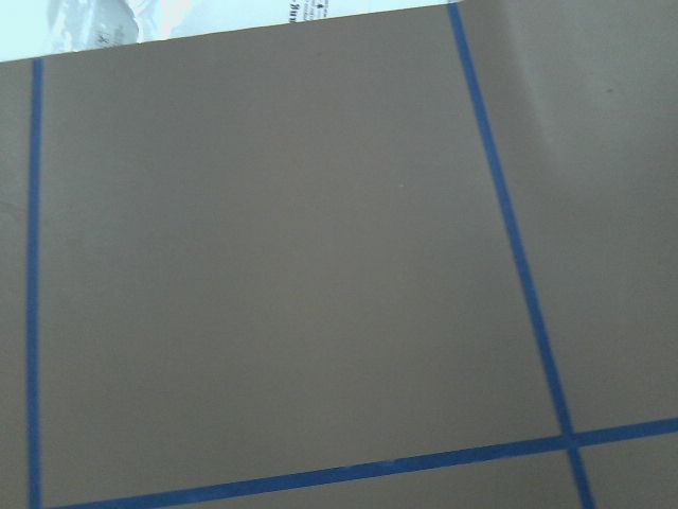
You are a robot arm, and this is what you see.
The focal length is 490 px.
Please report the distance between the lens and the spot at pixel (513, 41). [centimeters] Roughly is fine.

46 cm

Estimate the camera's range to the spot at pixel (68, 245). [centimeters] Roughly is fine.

42 cm

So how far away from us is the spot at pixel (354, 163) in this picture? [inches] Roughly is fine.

17 in

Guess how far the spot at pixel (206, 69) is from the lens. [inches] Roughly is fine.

18 in

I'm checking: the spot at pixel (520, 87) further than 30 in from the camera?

no

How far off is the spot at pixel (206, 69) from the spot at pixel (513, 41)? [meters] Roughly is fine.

0.29 m

